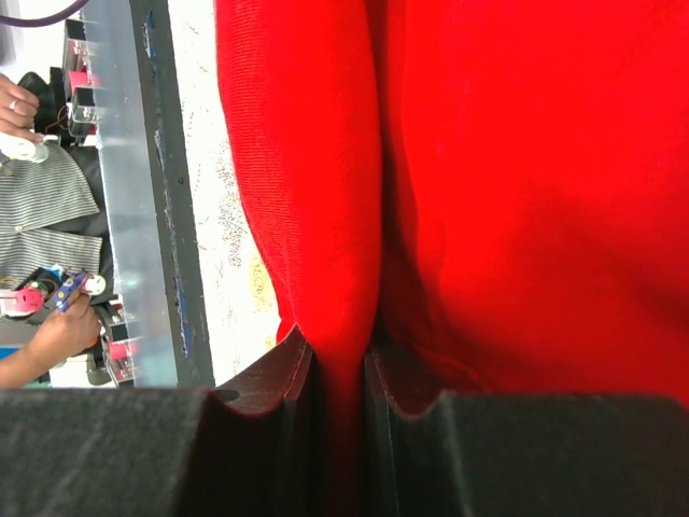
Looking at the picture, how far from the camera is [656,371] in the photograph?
8.3 cm

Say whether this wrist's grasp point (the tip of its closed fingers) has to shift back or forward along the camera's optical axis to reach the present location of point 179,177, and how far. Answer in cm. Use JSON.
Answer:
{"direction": "forward", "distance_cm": 19.2}

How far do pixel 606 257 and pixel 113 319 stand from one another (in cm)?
88.1

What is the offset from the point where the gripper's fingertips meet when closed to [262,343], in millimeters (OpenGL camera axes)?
(-47, -27, -98)

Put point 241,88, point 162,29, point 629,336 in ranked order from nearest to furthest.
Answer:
point 629,336
point 241,88
point 162,29

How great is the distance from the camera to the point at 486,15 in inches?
3.54

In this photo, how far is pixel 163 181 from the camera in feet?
1.252

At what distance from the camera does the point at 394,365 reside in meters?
0.093

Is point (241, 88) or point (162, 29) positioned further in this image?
point (162, 29)

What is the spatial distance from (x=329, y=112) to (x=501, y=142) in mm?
39

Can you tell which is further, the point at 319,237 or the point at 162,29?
the point at 162,29

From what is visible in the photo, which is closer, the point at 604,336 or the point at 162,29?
the point at 604,336

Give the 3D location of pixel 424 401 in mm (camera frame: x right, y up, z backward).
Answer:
(14, -23, -72)

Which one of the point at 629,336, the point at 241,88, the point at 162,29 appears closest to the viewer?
the point at 629,336

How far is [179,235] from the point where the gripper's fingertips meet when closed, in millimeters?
263

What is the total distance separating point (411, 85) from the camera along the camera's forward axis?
0.351 ft

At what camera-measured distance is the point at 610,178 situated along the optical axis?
3.13 inches

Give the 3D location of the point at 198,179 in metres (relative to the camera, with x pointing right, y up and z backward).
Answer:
(-0.104, 0.060, -0.300)

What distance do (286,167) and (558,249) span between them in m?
0.064

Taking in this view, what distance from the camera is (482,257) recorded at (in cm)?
9.9

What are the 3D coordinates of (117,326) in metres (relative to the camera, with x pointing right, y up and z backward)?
(-0.416, -0.117, -0.770)

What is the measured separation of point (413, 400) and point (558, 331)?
42mm

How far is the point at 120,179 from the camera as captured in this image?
0.592 metres

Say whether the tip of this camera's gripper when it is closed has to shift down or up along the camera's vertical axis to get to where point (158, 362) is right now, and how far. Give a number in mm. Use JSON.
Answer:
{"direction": "down", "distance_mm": 106}

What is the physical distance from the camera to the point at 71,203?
3.381 ft

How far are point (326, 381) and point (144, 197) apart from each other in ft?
1.423

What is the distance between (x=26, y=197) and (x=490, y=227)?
1.206 meters
